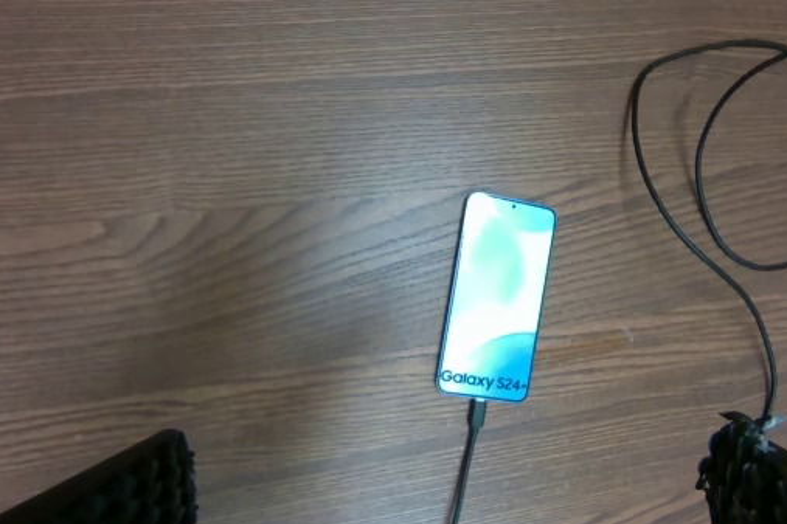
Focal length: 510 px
Give me the range from the camera to the phone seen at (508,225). Measure in mm.

Somewhere near 398mm.

The phone, left of the hand or right of it?

Right for the phone.

